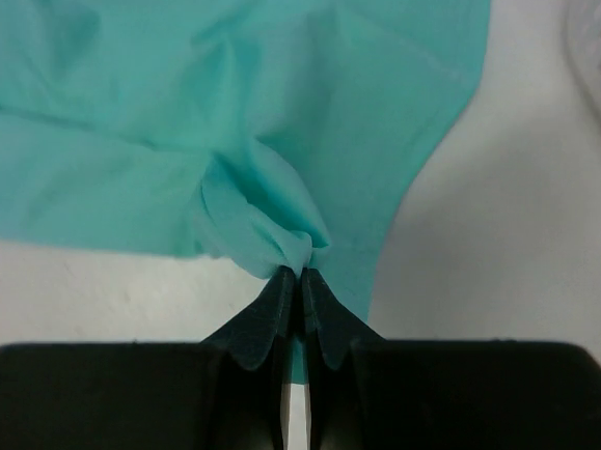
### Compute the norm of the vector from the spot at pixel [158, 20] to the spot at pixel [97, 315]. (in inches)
7.3

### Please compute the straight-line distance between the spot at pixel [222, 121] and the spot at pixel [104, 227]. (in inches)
3.8

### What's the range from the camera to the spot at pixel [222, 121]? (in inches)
9.6

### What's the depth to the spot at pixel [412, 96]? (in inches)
9.6

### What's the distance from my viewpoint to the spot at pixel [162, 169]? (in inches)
9.7

